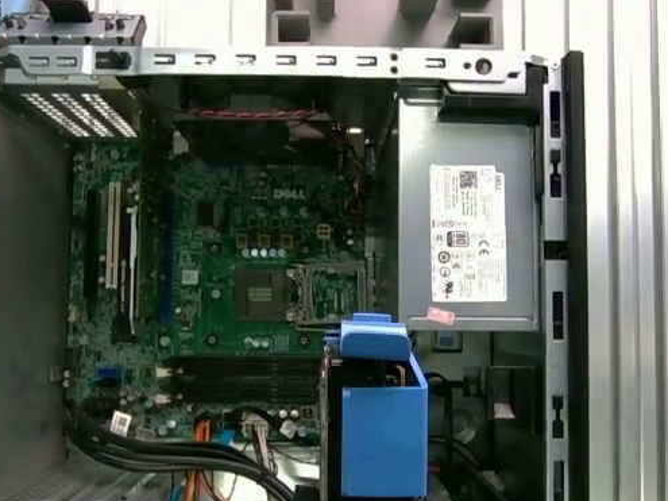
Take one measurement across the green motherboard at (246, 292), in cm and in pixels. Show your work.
Physical size ≈ 24.3 cm
Opposite edges: (70, 285), (367, 298)
Apparent size = sqrt((367 - 70)^2 + (298 - 285)^2) = 297 px
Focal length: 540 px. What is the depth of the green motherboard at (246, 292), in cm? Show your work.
Depth = focal length * physical size / apparent size = 540 * 24.3 / 297 = 44.2 cm
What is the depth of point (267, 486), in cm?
36.9
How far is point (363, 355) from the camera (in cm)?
12.3
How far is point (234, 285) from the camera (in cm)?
43.6
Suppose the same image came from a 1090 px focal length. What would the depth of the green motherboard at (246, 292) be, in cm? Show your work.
Depth = focal length * physical size / apparent size = 1090 * 24.3 / 297 = 89.2 cm
